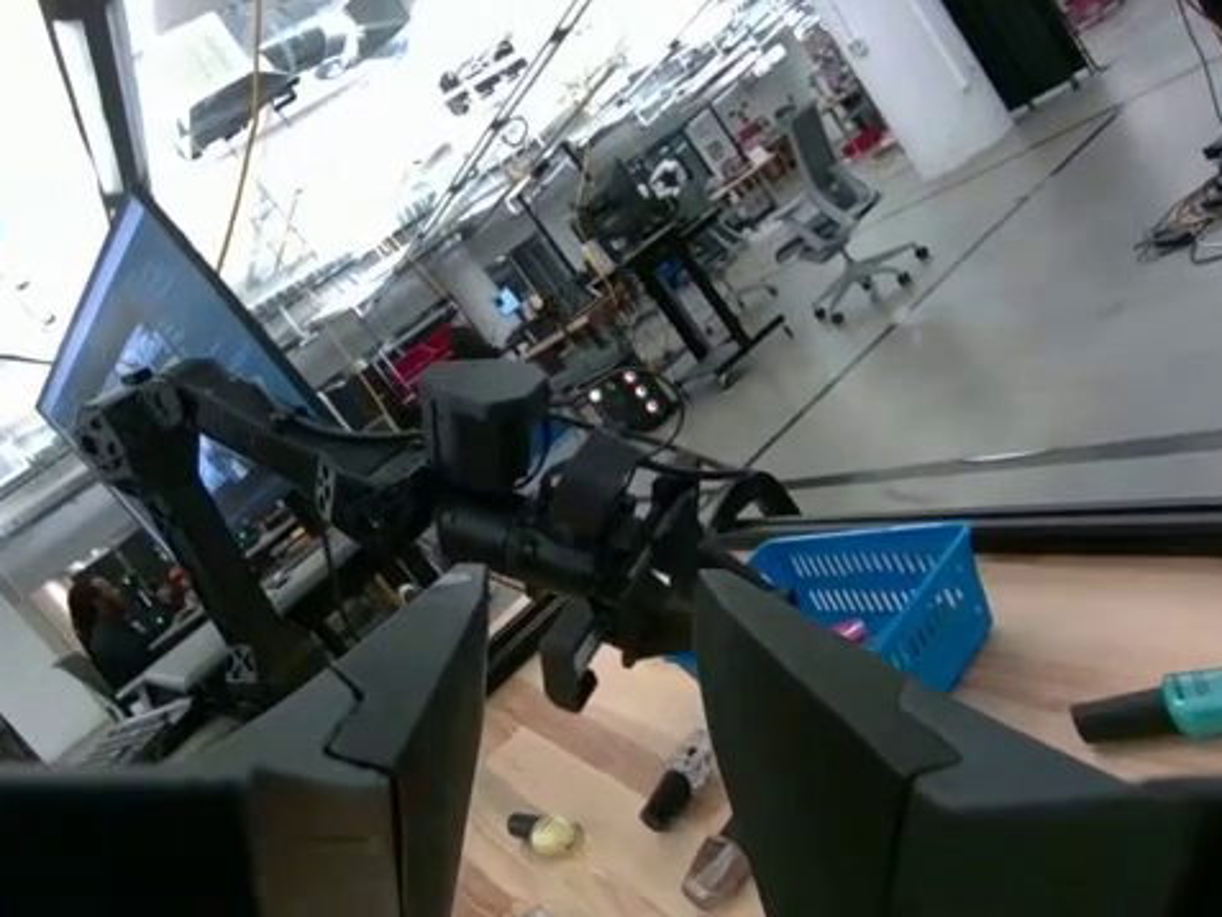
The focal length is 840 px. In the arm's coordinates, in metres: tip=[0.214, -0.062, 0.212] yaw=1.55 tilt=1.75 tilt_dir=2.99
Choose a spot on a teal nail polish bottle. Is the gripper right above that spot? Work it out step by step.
Teal nail polish bottle: pixel (1215, 700)
Going straight down, the gripper lands: below the image
Error right in the image ~ 0.139 m
Error up in the image ~ 0.180 m
Image right, in the arm's axes = (cos(yaw), sin(yaw)) = (cos(1.55), sin(1.55)) = (0.021, 1.000)
Image up, in the arm's axes = (-sin(yaw), cos(yaw)) = (-1.000, 0.021)
Move = error right * image right + error up * image up = 0.139 * (0.021, 1.000) + 0.180 * (-1.000, 0.021) = (-0.177, 0.143) m
Target = tip + move = (0.214, -0.062) + (-0.177, 0.143) = (0.037, 0.081) m
Distance to move = sqrt((-0.177)**2 + 0.143**2) = 0.228 m
Lined up (within 0.02 m)? 0.228 >= 0.02, so no
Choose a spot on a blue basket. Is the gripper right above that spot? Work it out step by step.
Blue basket: pixel (890, 580)
Going straight down, the gripper lands: below the image
Error right in the image ~ 0.102 m
Error up in the image ~ 0.350 m
Image right, in the arm's axes = (cos(yaw), sin(yaw)) = (cos(1.55), sin(1.55)) = (0.021, 1.000)
Image up, in the arm's axes = (-sin(yaw), cos(yaw)) = (-1.000, 0.021)
Move = error right * image right + error up * image up = 0.102 * (0.021, 1.000) + 0.350 * (-1.000, 0.021) = (-0.348, 0.109) m
Target = tip + move = (0.214, -0.062) + (-0.348, 0.109) = (-0.134, 0.047) m
Distance to move = sqrt((-0.348)**2 + 0.109**2) = 0.365 m
Lined up (within 0.02 m)? 0.365 >= 0.02, so no
